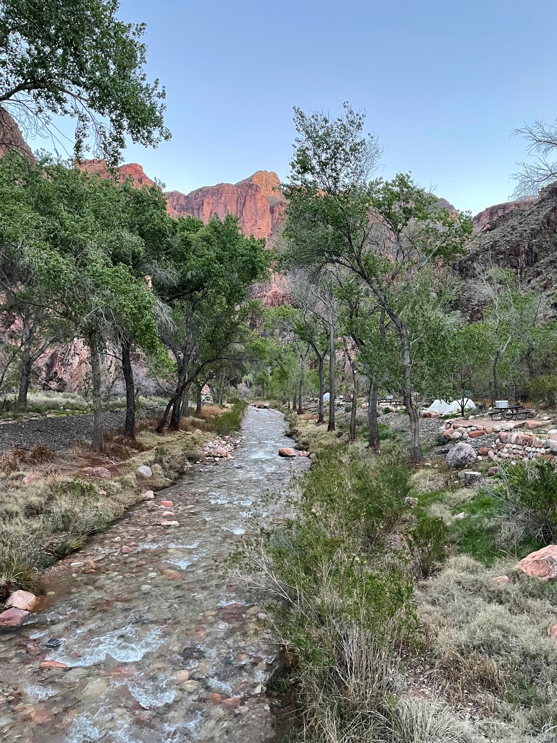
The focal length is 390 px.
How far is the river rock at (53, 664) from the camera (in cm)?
413.7
